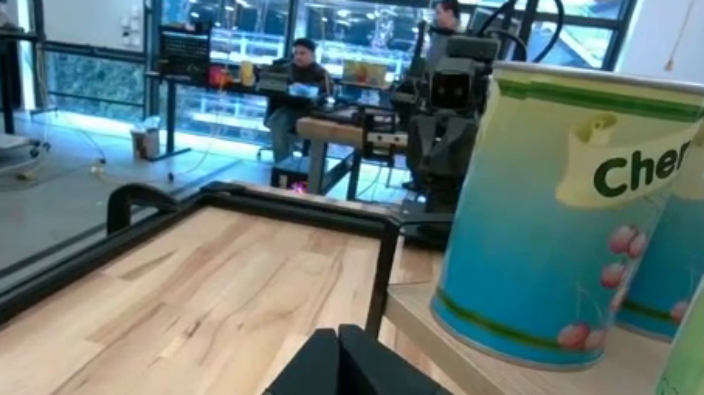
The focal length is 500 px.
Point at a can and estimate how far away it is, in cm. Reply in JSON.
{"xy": [585, 133], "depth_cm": 15.1}
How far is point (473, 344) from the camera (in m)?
0.187
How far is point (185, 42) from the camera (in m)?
4.474
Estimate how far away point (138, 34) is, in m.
4.872
